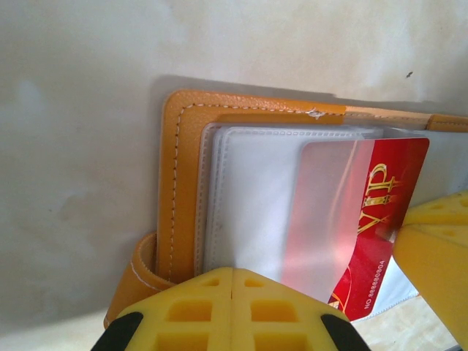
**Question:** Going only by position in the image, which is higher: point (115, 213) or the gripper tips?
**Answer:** point (115, 213)

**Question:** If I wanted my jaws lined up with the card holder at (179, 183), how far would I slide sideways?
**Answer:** 1.4 cm left

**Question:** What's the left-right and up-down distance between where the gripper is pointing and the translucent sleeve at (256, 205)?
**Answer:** 0.7 cm right; 2.8 cm up

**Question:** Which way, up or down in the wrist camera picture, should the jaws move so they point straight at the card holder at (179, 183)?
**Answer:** up

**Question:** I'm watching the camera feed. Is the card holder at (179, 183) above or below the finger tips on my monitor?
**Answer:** above

